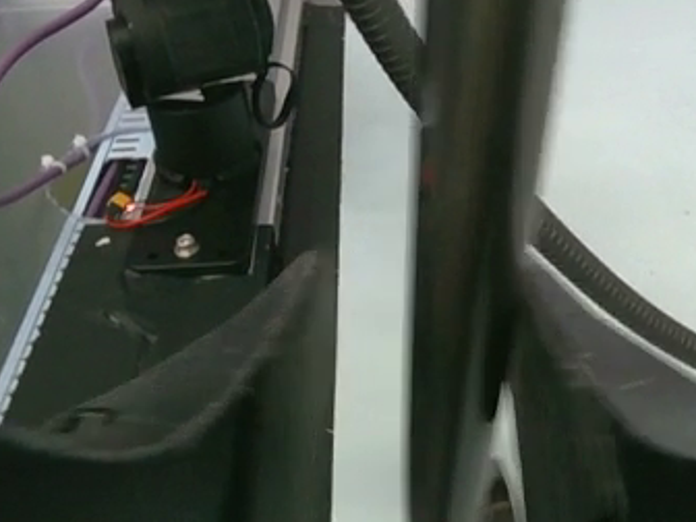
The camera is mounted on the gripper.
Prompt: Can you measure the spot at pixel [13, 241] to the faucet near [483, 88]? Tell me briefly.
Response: Best guess: 47cm.

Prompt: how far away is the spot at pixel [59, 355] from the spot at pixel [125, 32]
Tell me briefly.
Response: That's roughly 17cm.

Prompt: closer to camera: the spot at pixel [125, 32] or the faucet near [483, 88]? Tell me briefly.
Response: Pretty sure it's the faucet near [483, 88].

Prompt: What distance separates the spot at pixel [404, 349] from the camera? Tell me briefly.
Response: Roughly 43cm.

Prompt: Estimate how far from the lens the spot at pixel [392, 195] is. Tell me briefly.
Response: Roughly 52cm.

